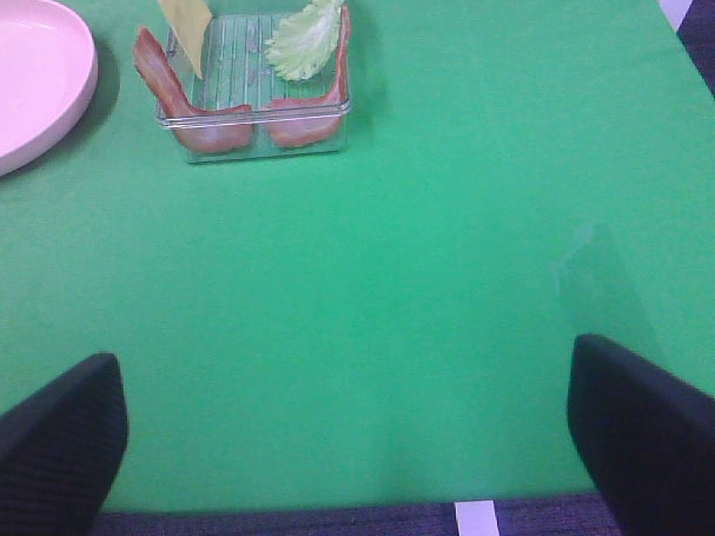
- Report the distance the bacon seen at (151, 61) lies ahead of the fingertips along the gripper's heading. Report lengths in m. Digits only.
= 0.310
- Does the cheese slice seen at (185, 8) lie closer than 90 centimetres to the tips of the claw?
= Yes
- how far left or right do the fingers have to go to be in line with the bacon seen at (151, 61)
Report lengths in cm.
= left by 11.8
